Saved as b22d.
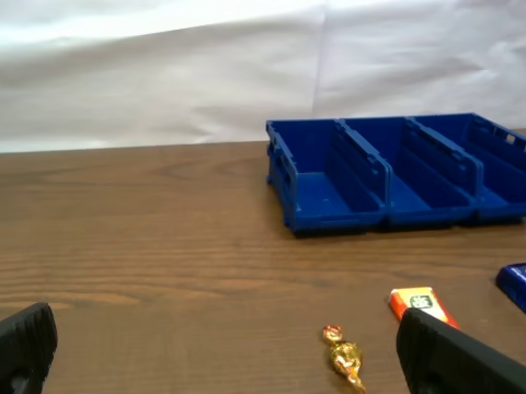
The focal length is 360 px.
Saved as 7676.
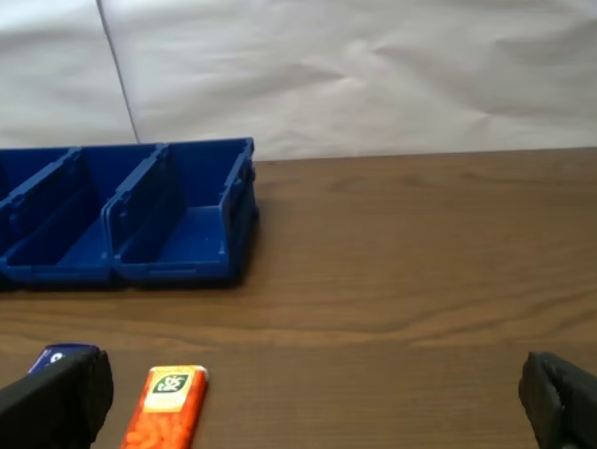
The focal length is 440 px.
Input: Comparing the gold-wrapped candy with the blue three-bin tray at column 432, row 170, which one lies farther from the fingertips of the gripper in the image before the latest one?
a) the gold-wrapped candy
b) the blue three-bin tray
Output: b)
